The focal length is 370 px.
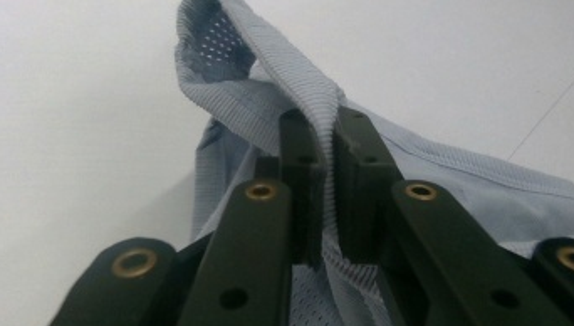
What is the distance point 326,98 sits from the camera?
11.6 centimetres

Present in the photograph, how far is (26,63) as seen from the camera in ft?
0.632

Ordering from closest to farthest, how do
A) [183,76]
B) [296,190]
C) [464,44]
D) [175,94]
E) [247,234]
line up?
[247,234]
[296,190]
[183,76]
[175,94]
[464,44]

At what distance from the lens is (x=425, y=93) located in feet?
0.767

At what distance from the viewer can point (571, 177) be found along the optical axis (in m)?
0.223

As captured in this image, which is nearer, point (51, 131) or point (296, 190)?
point (296, 190)

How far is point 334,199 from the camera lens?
101mm

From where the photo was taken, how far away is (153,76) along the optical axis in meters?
0.203

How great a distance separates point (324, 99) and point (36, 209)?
0.447 ft

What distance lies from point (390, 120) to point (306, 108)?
0.122 metres

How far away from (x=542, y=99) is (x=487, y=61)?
0.151 ft

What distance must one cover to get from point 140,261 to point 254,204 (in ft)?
0.080

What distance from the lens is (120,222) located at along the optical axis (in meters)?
0.164

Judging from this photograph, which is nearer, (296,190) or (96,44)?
(296,190)

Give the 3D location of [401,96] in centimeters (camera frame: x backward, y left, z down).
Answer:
(-22.9, -7.3, -4.2)

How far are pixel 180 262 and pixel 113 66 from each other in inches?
6.62

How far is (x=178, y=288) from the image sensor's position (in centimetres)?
6.6

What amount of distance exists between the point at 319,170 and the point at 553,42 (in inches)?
11.55

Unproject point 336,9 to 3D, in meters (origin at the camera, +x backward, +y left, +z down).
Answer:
(-0.255, -0.035, -0.107)

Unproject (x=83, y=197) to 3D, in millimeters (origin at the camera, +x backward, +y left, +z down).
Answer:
(-166, 93, 16)

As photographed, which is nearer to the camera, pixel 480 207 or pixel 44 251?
pixel 44 251

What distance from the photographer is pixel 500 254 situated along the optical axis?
6.0cm

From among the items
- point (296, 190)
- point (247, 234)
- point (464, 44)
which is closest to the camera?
point (247, 234)
